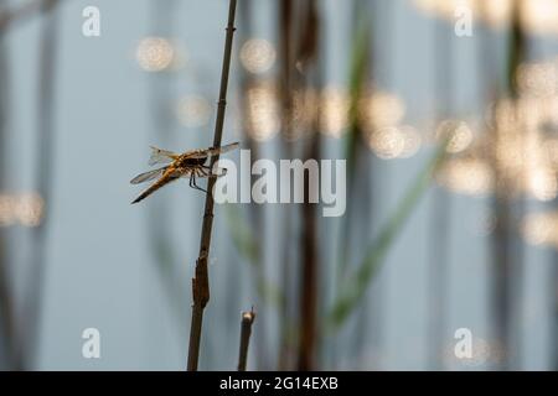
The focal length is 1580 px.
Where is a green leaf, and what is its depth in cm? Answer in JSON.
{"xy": [382, 245], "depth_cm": 87.3}
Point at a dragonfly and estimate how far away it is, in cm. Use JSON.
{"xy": [180, 167], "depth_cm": 65.7}
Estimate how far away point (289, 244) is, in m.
0.902
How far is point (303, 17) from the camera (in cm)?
83.5
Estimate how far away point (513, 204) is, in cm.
115.8
